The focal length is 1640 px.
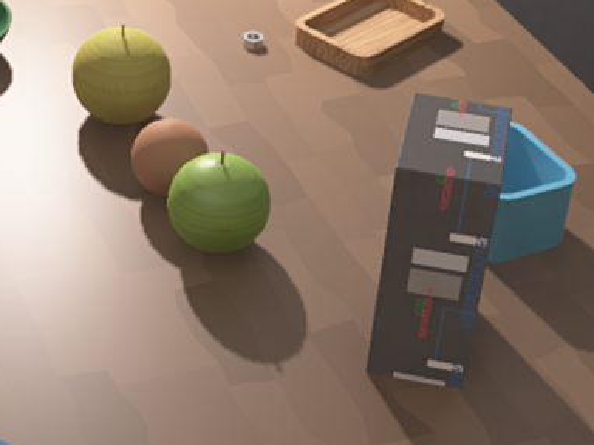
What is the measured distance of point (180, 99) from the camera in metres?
1.317

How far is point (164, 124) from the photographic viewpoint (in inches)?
46.45

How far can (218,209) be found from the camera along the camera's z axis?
3.644ft

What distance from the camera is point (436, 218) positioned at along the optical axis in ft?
3.233

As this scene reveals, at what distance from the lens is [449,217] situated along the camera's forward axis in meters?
0.983

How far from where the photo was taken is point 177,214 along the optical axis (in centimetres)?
112.6
